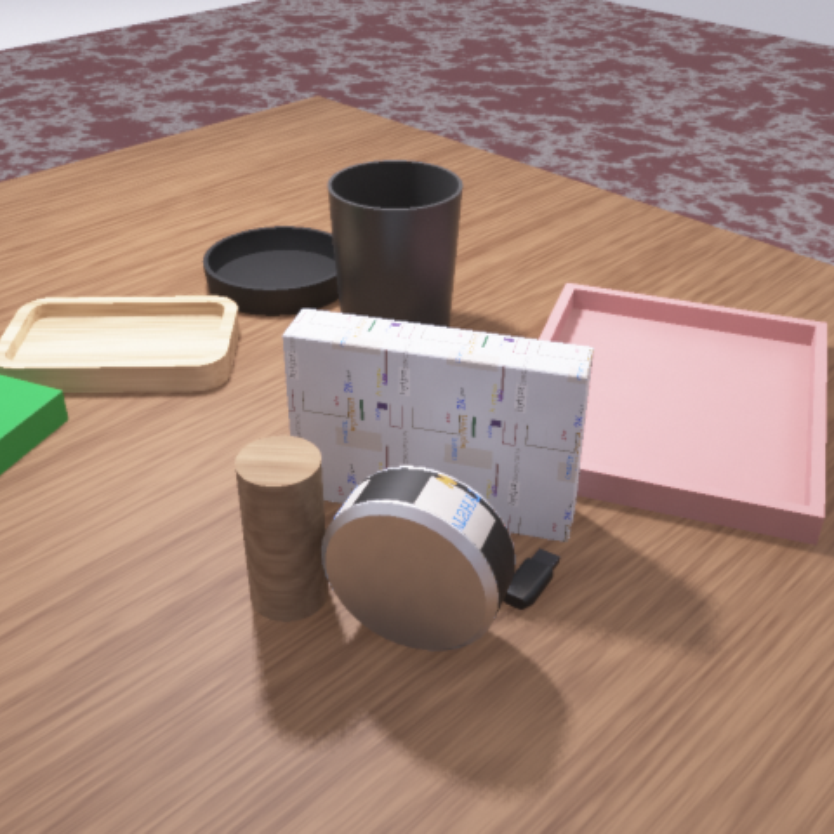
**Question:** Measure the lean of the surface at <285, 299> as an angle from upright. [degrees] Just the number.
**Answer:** 5

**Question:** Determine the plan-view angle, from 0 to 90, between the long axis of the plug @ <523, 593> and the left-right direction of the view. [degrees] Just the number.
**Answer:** 58

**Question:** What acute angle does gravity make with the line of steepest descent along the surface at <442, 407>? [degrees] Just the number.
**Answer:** 0

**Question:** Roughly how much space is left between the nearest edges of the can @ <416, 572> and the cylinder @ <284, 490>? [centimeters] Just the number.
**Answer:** 0.5

